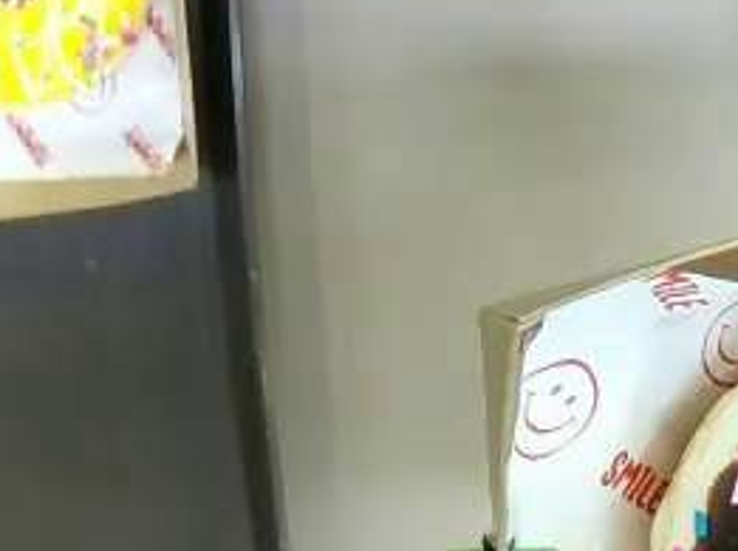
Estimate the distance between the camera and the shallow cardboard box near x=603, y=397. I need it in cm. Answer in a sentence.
The estimated depth of the shallow cardboard box near x=603, y=397 from the camera is 15.7 cm.
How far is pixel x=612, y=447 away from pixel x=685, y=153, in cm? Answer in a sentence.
The real-world distance between pixel x=612, y=447 and pixel x=685, y=153 is approximately 21.3 cm.
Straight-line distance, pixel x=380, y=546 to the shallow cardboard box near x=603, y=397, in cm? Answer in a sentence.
Measured in 3D, the distance from pixel x=380, y=546 to the shallow cardboard box near x=603, y=397 is 25.3 cm.
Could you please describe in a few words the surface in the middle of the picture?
A smooth, plain greyish surface
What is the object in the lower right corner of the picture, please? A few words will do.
A paper-lined cardboard box holding a round, dark-topped treat
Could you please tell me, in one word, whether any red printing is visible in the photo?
Yes
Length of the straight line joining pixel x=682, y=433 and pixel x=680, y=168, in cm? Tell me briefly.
As the crow flies, pixel x=682, y=433 to pixel x=680, y=168 is 20.5 cm.
